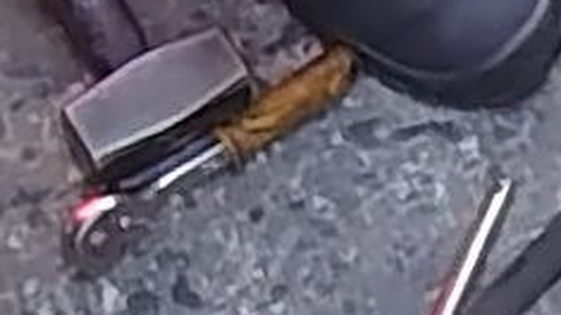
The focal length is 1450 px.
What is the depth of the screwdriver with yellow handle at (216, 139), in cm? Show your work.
Endpoints: (68, 227), (354, 60)
Actual span ≈ 16.6 cm
Span in pixels = √((354 − 68)² + (227 − 60)²) = 331 px
Depth = focal length × actual span / span in pixels = 1450 × 16.6 / 331 = 72.7 cm
